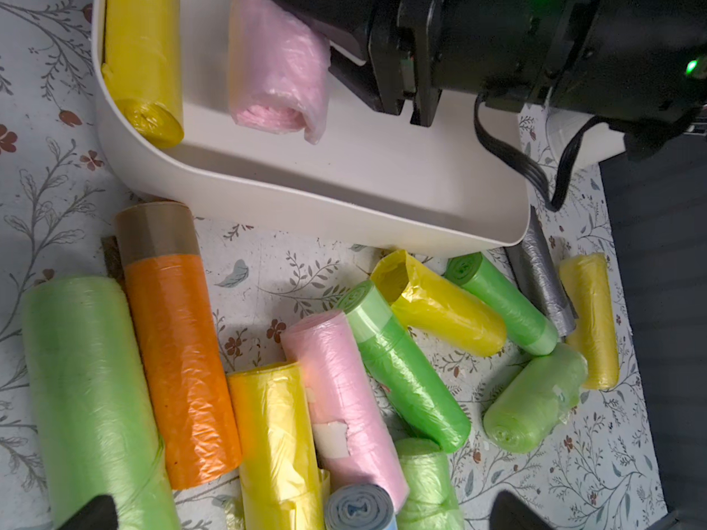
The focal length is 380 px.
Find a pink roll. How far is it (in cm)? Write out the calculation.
Pixel: (279, 55)
Edge pixels: (229, 51), (329, 55)
Size in the image = √((329 - 229)² + (55 - 51)²) = 100 px
Real size ≈ 5.5 cm
Depth = focal length · real size / size in the image = 380 · 5.5 / 100 = 20.9 cm
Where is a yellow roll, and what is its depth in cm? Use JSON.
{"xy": [582, 273], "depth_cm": 47.9}
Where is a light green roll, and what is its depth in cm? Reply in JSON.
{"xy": [100, 441], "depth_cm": 17.2}
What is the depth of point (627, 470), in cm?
52.8
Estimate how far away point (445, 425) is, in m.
0.299
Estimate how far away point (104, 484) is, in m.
0.170
